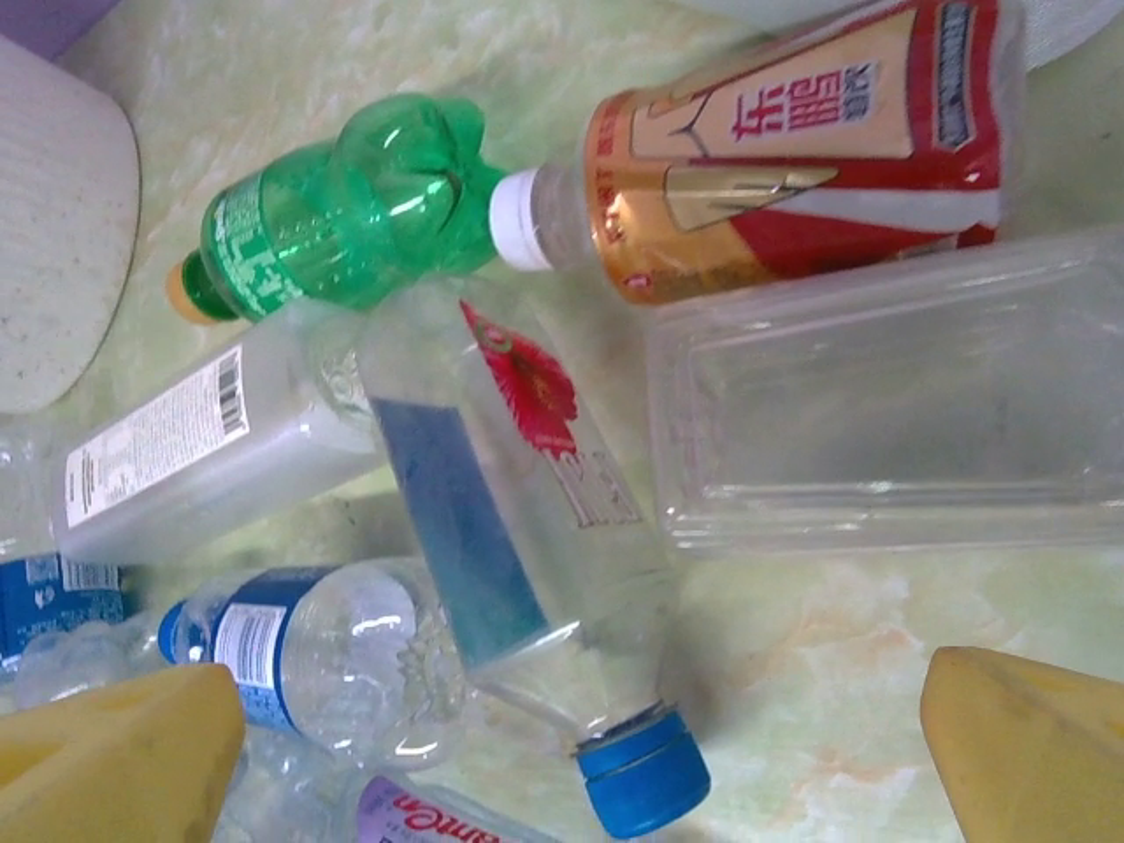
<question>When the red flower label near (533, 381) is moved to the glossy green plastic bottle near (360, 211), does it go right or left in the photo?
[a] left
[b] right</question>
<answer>[a]</answer>
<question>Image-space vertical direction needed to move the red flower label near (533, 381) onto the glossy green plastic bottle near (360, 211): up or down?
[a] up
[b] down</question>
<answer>[a]</answer>
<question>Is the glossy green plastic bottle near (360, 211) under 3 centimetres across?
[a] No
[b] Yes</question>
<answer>[a]</answer>
